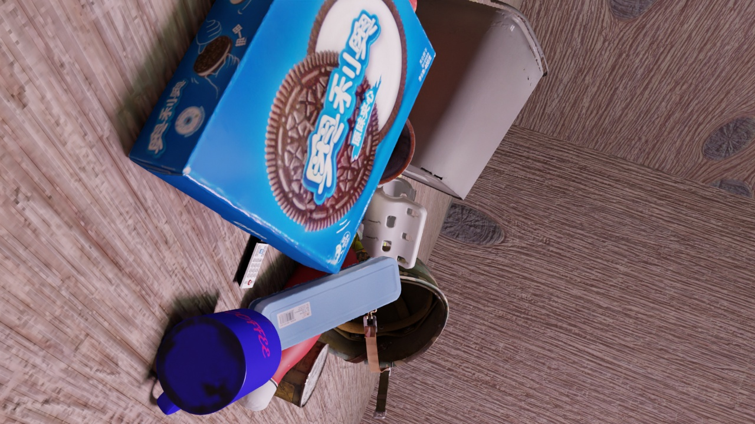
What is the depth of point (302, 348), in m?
0.648
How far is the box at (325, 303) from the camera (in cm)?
66.6
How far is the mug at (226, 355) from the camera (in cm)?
48.5
